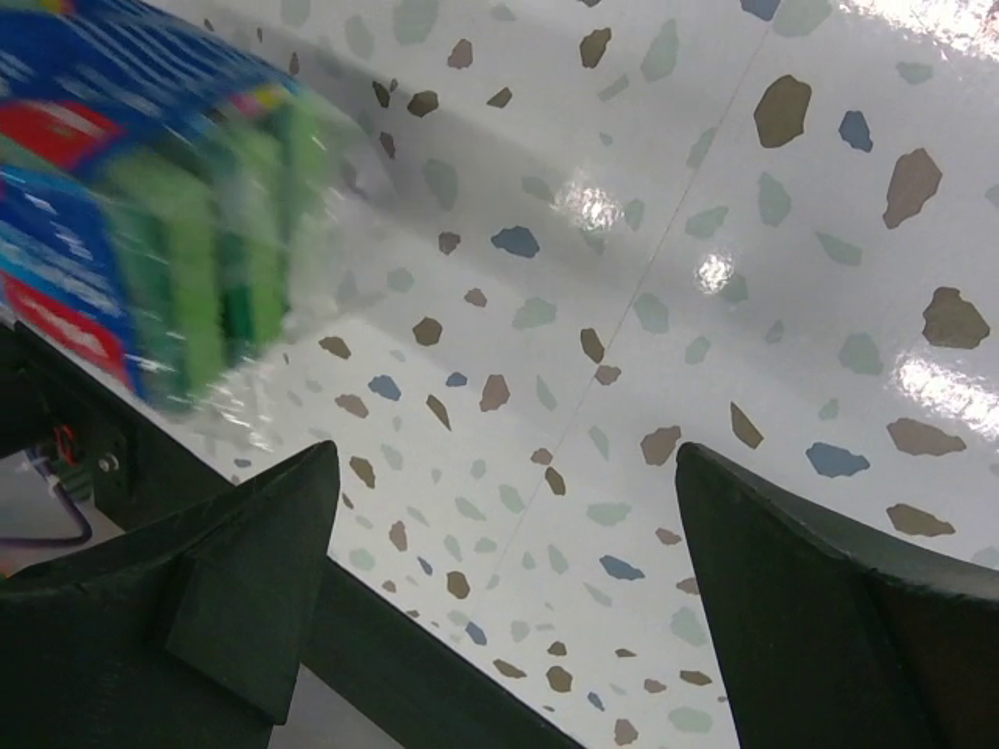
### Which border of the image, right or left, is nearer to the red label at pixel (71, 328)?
left

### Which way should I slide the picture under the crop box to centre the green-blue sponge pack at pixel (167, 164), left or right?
right

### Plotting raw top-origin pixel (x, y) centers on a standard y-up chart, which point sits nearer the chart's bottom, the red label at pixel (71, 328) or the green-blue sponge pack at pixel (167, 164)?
the green-blue sponge pack

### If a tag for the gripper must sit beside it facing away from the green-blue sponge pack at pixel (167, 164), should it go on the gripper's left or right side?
right

